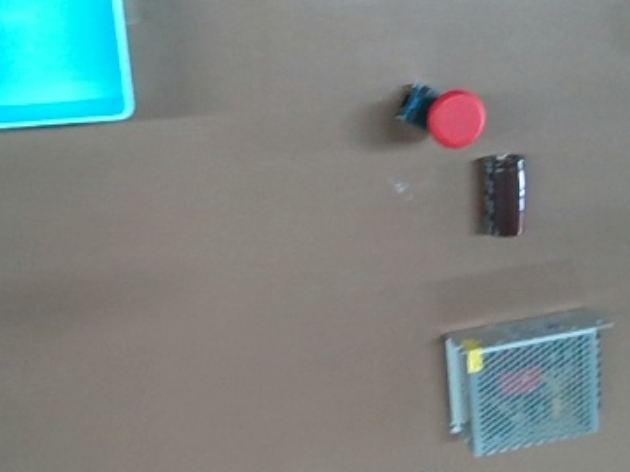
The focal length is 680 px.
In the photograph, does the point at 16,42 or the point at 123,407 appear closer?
the point at 16,42

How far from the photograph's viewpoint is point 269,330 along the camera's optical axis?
54.9 centimetres

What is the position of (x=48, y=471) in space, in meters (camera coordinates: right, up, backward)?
(-0.221, -0.195, -0.547)

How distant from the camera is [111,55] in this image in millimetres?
472

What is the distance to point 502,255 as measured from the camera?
0.568m

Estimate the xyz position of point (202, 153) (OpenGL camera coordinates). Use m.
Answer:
(-0.084, 0.061, -0.503)

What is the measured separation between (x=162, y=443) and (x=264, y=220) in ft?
0.680

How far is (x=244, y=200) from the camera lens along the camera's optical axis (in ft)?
1.699

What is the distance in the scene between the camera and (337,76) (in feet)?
1.658

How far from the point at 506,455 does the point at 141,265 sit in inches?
14.41

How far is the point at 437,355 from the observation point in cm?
58.2

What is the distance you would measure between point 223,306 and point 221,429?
0.359 ft

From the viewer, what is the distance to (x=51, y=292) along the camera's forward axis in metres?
0.509

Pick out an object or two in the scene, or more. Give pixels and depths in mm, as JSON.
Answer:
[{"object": "cyan box", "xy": [0, 37], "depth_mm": 456}]

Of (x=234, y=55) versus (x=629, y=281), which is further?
(x=629, y=281)

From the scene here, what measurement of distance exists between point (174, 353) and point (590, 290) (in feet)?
1.153

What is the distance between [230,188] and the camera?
513mm

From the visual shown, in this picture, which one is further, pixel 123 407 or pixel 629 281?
pixel 629 281
